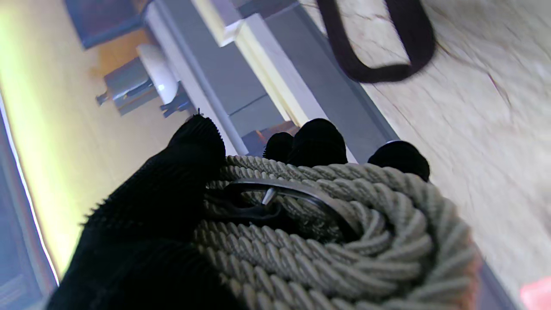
Report the depth value at point (421, 48).
0.231 m
dist point (421, 48) to point (122, 80)?
0.500 m
How far are point (162, 144) and point (139, 148) from each other?
0.046 m
Estimate depth: point (244, 121).
0.424 m
Along the optical axis, what's the offset from point (363, 58) to point (122, 80)?
0.092 m
Give me the range from the camera to point (368, 94).
0.416 m
In the actual world, point (363, 58) is how far from point (244, 121)?
0.220 m
